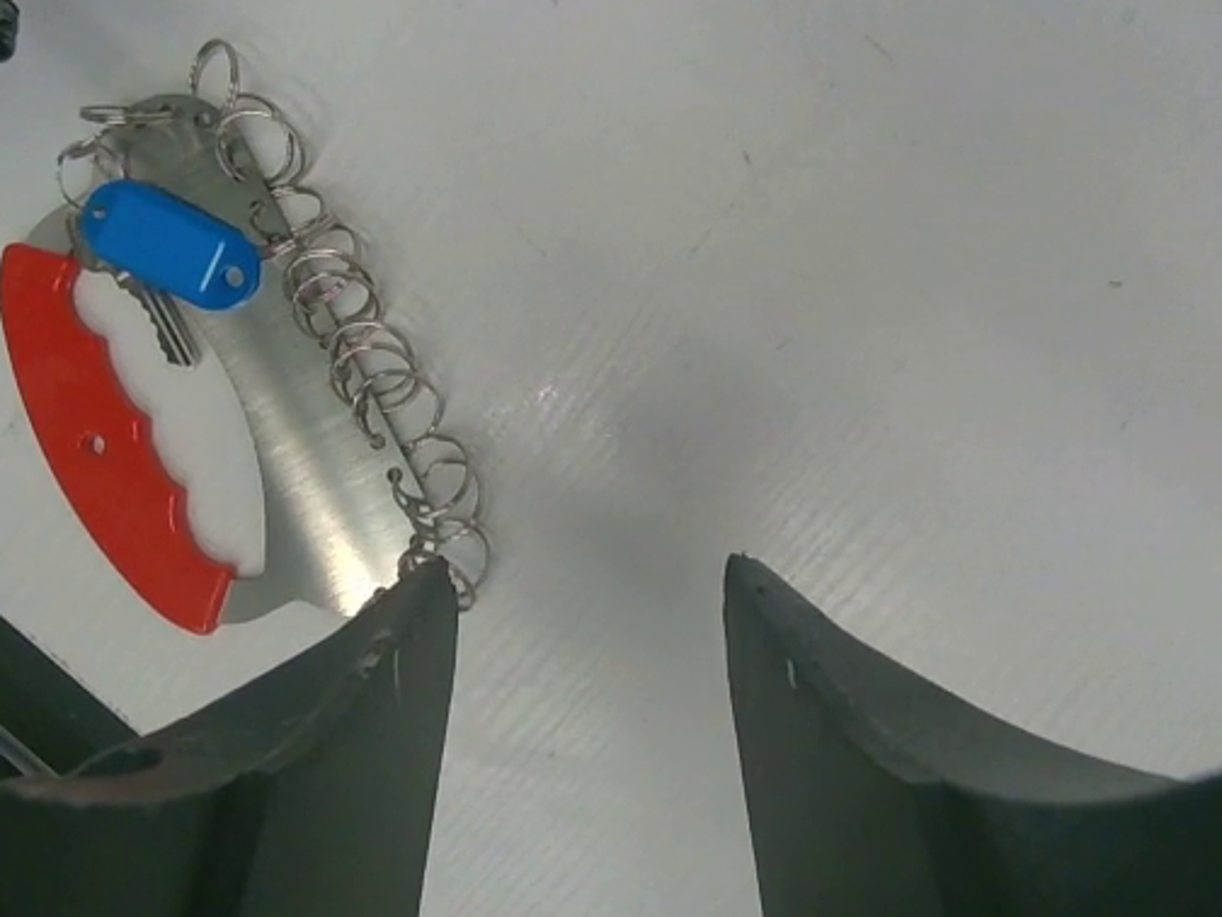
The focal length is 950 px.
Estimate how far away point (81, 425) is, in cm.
25.5
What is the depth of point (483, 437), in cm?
25.1
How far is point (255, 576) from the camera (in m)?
0.256
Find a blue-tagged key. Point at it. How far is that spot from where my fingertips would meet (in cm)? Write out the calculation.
Where the fingertips would meet: at (587, 580), depth ≈ 14.9 cm
Blue-tagged key: at (144, 231), depth ≈ 24.5 cm
Ahead = object depth - fingertip depth = 24.5 - 14.9 = 9.6 cm
Right of the fingertips ≈ -11.7 cm
Down from the fingertips ≈ -7.9 cm
Total distance = √(ahead² + right² + down²) = √(9.6² + (-11.7)² + (-7.9)²) = 17.1 cm
